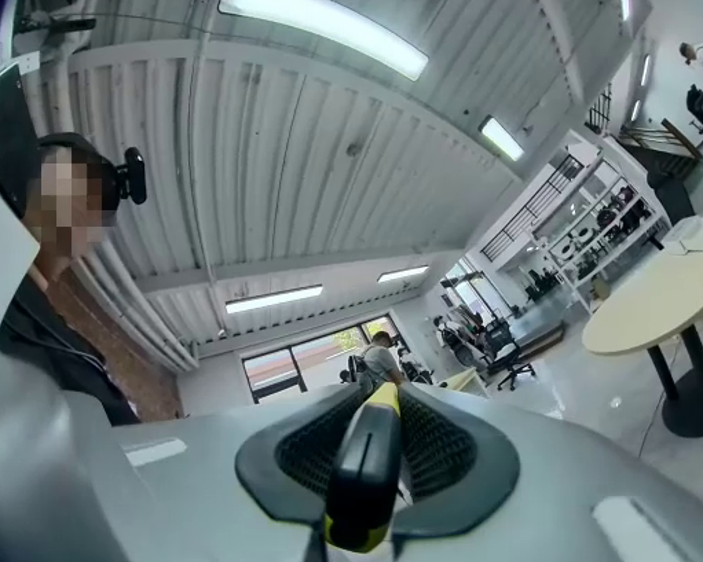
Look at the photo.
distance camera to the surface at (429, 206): 2.89 m
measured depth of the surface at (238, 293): 2.64 m
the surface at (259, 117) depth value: 1.20 m
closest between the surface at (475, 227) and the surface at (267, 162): the surface at (267, 162)
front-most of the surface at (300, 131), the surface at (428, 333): the surface at (300, 131)
